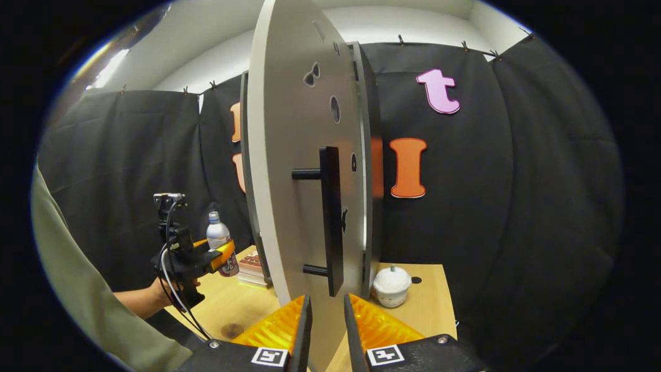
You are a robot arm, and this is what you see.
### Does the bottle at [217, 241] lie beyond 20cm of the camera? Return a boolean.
true

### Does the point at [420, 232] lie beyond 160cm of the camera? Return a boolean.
false

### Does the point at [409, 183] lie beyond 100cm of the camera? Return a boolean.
false

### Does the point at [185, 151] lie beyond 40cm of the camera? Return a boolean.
true

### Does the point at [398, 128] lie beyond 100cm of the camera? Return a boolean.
false

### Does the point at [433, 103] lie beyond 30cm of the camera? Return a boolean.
true

